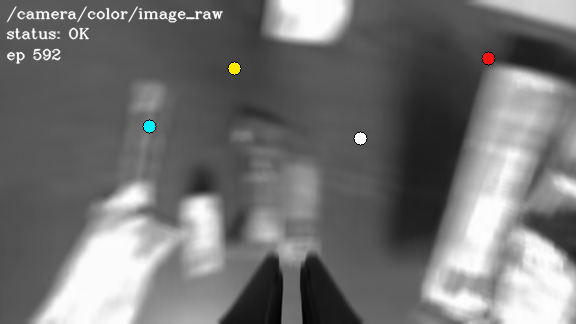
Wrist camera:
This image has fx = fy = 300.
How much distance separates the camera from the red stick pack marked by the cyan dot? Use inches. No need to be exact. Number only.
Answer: 13
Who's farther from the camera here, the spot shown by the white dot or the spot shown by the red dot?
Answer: spot shown by the red dot
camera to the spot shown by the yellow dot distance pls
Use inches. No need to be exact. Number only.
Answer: 15
